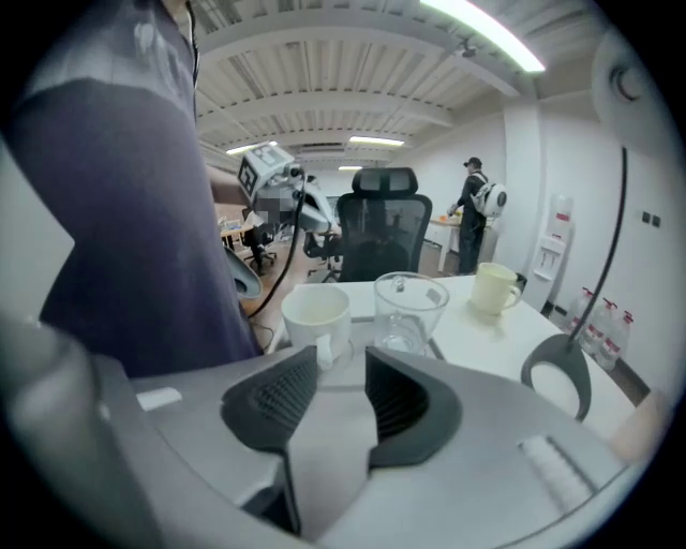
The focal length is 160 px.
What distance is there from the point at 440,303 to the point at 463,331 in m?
0.162

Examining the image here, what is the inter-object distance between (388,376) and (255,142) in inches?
188.10

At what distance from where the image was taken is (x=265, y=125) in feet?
8.622

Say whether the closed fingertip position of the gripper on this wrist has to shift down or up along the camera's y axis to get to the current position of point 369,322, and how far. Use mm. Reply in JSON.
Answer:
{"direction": "down", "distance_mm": 39}

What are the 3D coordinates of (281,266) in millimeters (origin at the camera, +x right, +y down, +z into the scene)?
(-1043, -48, 2754)

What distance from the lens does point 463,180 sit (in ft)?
7.405

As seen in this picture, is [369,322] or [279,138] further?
[279,138]

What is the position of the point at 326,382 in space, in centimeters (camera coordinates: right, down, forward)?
(-1.7, 13.9, 17.4)

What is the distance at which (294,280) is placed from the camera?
2.216 meters

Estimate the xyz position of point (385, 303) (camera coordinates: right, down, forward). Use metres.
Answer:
(0.045, 0.035, 0.157)

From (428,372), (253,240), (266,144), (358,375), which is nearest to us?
(428,372)

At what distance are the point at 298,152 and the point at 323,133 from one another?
3.574 ft

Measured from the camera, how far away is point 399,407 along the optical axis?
0.073 m

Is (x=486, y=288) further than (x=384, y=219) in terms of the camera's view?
No

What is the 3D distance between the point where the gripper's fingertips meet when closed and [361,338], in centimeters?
14.7

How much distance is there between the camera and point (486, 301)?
26.7cm

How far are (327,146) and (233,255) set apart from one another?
4411mm

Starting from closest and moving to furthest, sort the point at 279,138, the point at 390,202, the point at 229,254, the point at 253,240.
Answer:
the point at 390,202
the point at 229,254
the point at 253,240
the point at 279,138

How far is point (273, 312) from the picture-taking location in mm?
1565

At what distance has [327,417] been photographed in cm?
13.5

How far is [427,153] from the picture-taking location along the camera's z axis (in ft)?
9.897

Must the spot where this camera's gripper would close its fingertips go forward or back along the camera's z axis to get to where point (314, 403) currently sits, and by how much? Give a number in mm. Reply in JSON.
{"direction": "forward", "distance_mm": 43}

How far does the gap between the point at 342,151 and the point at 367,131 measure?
1009mm

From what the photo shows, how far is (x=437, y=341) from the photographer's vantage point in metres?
0.236

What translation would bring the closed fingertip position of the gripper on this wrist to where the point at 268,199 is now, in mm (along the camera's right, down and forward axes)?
(-106, -162, 124)

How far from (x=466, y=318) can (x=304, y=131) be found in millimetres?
4697

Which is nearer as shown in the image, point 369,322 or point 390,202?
point 369,322
